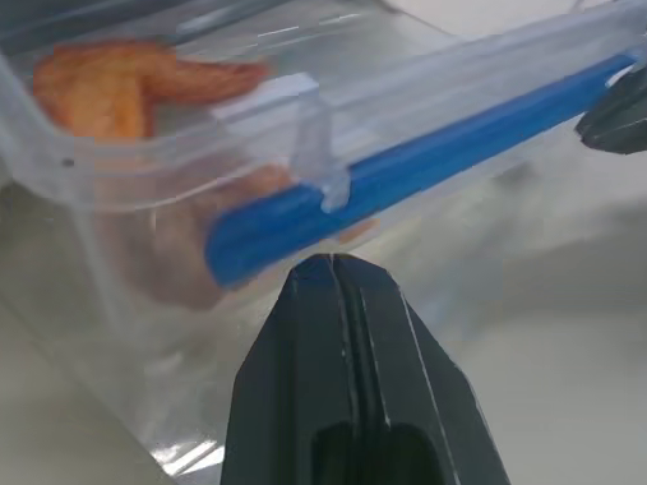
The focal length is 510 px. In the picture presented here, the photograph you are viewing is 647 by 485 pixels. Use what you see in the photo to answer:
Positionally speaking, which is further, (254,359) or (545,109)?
(545,109)

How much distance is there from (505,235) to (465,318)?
0.05 m

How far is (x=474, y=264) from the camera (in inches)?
7.64

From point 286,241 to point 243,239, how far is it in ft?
0.04

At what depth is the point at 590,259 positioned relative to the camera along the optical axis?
0.21 meters

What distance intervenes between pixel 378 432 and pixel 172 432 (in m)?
0.10

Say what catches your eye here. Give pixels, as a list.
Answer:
- blue strip [402,167]

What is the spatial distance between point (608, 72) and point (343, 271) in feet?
0.47

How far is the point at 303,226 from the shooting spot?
0.326 ft

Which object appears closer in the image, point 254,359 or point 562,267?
point 254,359

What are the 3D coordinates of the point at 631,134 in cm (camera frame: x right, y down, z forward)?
(9.8, -3.5, 16.5)

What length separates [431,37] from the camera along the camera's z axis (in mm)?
270

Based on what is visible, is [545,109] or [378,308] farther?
[545,109]

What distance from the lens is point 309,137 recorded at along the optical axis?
0.09 m

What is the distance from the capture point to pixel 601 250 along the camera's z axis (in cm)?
21.0

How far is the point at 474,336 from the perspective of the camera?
175 mm

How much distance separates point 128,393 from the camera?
140mm

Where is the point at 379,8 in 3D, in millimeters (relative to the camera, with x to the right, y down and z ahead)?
(30, -128, 273)
